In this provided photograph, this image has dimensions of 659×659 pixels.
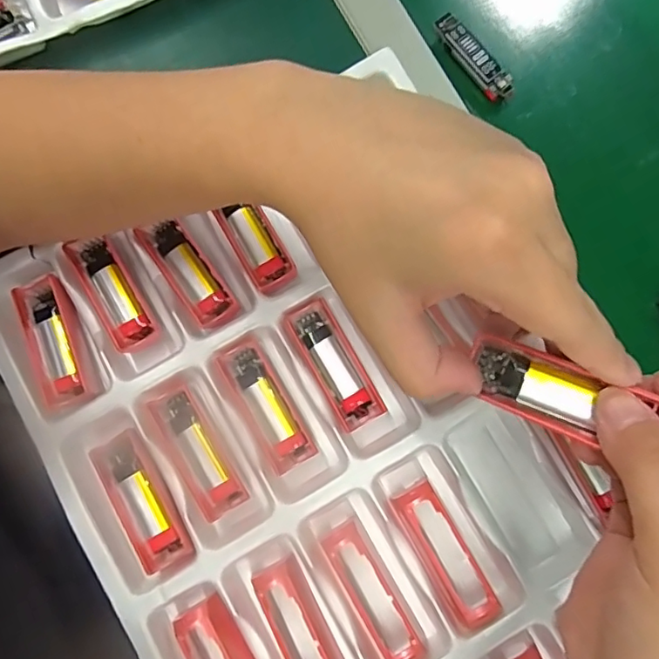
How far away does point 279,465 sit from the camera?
1.079 ft

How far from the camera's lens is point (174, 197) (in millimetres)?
252

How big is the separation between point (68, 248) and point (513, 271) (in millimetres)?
286

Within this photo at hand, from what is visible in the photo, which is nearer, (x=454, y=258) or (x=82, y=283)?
(x=454, y=258)

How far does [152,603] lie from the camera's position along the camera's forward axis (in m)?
0.318

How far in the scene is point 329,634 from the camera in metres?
0.323

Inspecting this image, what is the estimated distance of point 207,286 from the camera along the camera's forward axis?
1.125 ft

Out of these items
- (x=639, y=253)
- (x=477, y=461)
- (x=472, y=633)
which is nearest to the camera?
(x=472, y=633)

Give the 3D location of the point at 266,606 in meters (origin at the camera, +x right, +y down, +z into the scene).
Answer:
(-0.035, 0.151, 0.309)

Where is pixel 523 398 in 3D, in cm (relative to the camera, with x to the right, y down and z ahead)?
(7.8, 2.8, 22.3)

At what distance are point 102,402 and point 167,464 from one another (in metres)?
0.054

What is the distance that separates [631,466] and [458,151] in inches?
4.90

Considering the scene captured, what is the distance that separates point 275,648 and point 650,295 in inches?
14.99

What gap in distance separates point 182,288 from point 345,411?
0.413 feet

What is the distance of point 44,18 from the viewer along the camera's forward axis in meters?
0.372

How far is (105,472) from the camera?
0.329 meters

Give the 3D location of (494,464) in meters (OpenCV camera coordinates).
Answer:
(0.102, 0.083, 0.345)

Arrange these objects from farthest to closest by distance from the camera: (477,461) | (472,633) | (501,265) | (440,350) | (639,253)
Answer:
(639,253), (477,461), (472,633), (440,350), (501,265)

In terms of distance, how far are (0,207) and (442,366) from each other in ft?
0.789

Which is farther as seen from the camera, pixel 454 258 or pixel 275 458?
pixel 275 458

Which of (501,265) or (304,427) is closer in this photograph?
(501,265)

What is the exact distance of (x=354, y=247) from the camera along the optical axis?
19.4cm

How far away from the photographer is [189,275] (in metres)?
0.347
